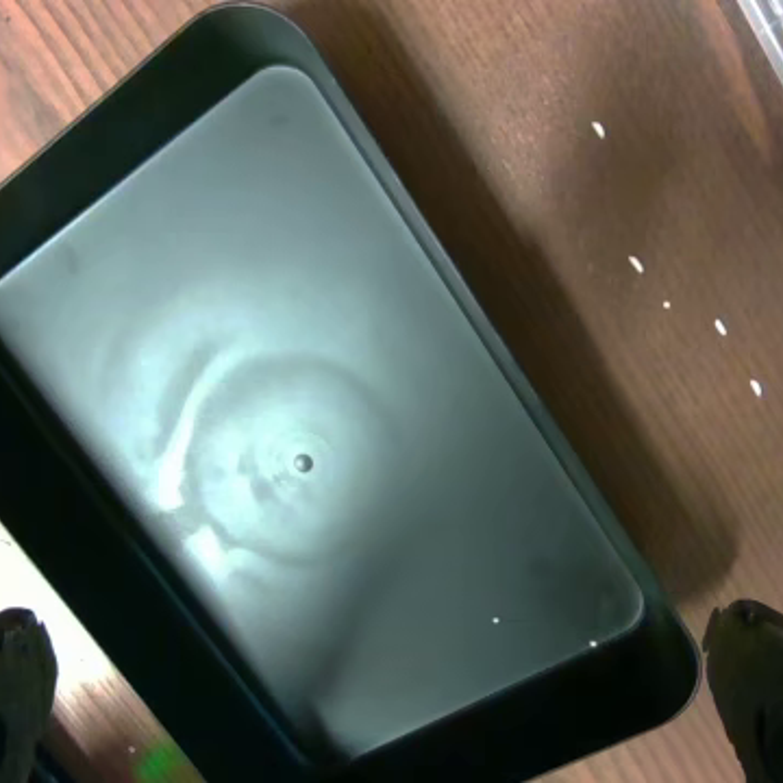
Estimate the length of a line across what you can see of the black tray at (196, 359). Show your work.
True size: about 18.7 cm
Edges: (68, 601), (493, 329)
Size in the image = sqrt((493 - 68)^2 + (601 - 329)^2) = 505 px
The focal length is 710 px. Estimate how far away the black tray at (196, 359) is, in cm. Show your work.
Depth = focal length * true size / size in the image = 710 * 18.7 / 505 = 26.3 cm
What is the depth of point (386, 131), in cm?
24.2
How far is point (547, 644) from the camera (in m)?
0.28
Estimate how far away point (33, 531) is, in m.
0.26
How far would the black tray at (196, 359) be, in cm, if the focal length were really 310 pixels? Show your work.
Depth = focal length * true size / size in the image = 310 * 18.7 / 505 = 11.5 cm
